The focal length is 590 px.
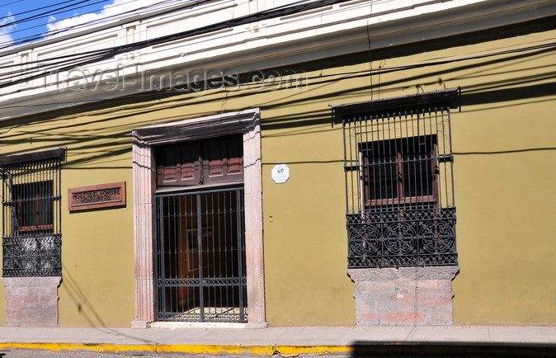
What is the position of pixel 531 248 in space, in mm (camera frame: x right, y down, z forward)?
(3222, 886, 7488)

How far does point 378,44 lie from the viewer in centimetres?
845

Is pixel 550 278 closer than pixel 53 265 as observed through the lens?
Yes

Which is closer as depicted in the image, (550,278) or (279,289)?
(550,278)

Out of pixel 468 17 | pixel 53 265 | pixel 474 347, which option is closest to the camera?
pixel 474 347

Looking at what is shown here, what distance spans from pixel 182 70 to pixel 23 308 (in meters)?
5.45

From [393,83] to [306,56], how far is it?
1.44 m

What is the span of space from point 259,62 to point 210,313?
4.18 m

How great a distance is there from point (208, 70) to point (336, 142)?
258 centimetres

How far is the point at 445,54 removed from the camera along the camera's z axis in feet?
26.6

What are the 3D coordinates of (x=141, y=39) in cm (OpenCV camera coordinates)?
(-238, -244, 1030)

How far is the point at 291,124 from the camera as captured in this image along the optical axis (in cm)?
902

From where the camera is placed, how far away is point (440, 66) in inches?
319

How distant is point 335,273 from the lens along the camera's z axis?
8.51 meters

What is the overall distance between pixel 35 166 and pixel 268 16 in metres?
5.62

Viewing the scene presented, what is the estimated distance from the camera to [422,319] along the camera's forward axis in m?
7.94

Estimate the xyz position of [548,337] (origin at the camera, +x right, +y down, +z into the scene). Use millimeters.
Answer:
(3067, 1798, 6671)

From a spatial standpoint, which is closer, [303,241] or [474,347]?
[474,347]

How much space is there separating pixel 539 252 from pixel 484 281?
781 mm

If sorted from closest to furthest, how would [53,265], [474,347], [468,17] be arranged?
[474,347] < [468,17] < [53,265]

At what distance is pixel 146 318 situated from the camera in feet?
32.3

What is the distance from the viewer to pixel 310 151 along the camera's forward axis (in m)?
8.84

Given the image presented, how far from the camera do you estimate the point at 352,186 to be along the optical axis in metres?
8.49
